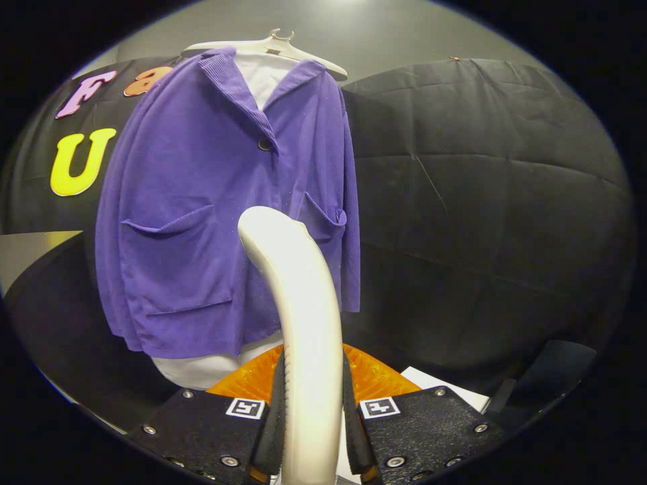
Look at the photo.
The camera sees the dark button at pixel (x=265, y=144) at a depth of 26.3 centimeters.
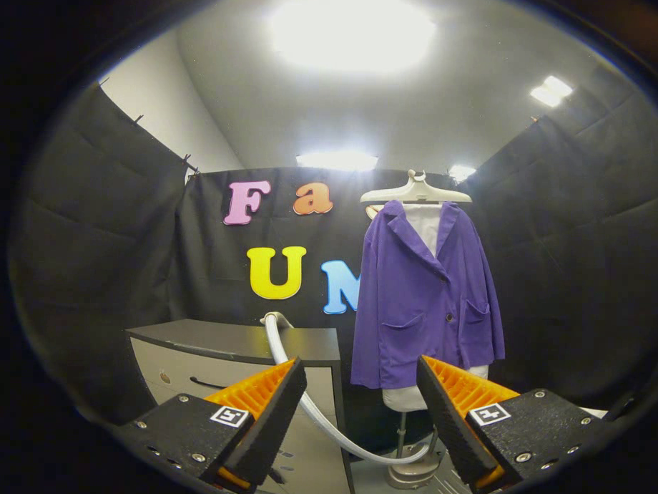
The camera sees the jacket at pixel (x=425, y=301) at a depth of 56.0 centimeters.
